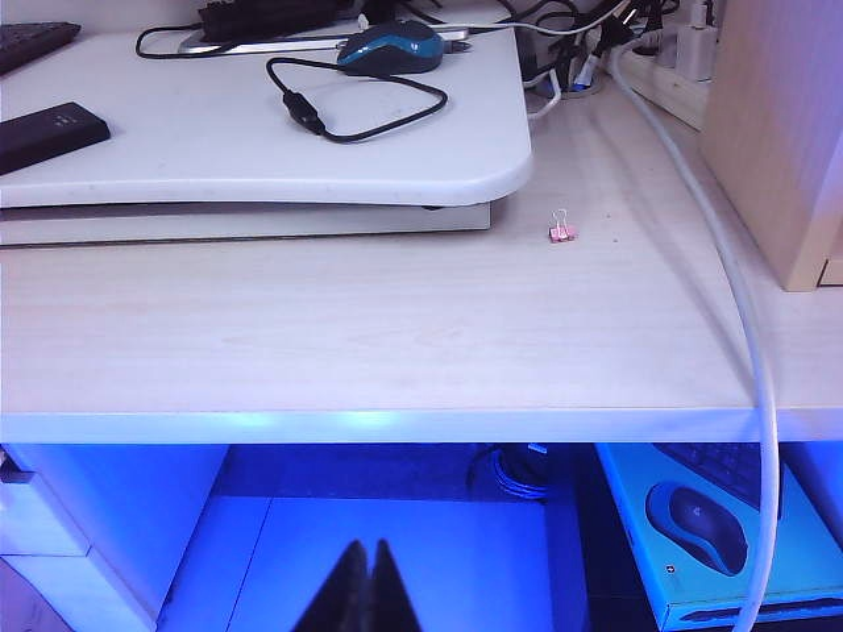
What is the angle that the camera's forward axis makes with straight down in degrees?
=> 51
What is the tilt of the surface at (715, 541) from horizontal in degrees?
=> 1
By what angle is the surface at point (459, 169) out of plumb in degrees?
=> 88
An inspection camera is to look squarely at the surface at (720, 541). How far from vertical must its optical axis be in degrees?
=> 1
